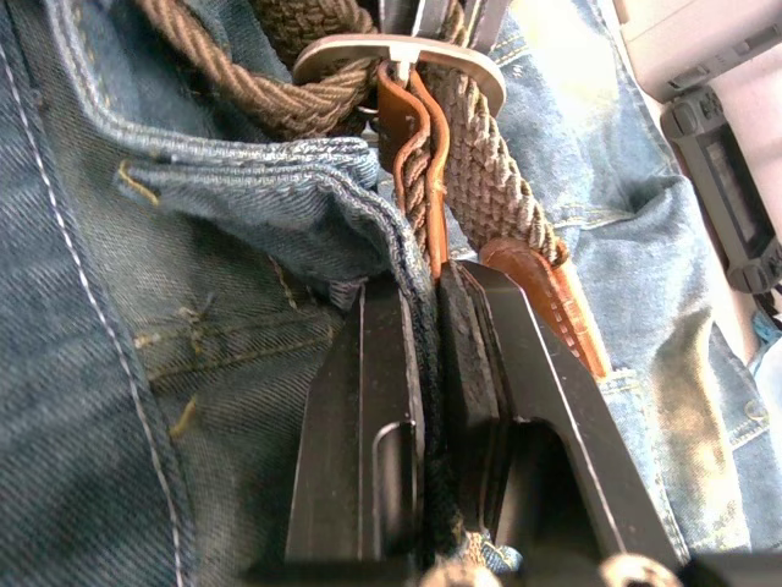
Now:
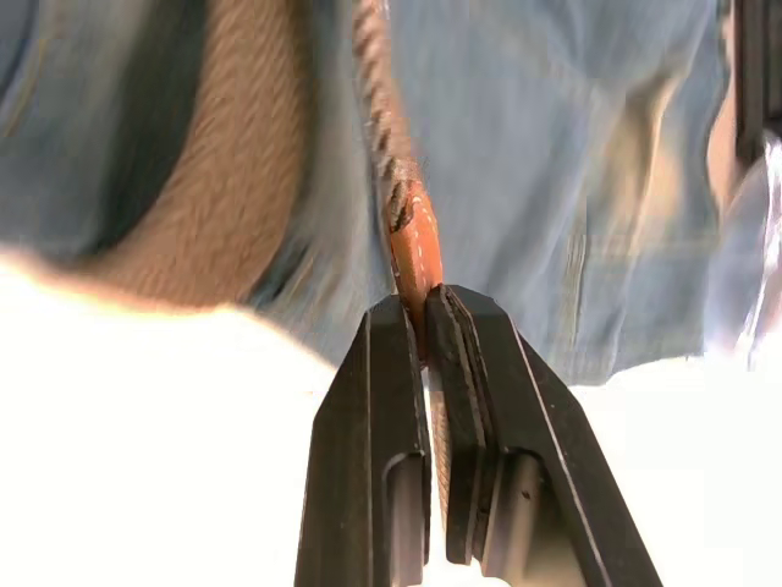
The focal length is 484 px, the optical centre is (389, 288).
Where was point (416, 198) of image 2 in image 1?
moved
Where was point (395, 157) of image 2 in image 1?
moved
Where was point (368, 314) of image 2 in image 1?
on the gripper
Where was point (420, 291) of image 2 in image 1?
moved
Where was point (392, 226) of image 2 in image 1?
moved
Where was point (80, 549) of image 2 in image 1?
out of view
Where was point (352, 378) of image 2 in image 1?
on the gripper
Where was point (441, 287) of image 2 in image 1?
on the gripper
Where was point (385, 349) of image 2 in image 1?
on the gripper
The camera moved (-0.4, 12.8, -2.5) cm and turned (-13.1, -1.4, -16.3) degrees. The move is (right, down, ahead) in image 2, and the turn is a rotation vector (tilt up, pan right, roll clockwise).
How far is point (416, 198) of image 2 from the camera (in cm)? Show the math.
In image 1: it moved, so can't triangulate
Depth by eye ~ 9.2 cm
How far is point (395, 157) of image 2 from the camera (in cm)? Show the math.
In image 1: it moved, so can't triangulate
Depth by eye ~ 9.7 cm
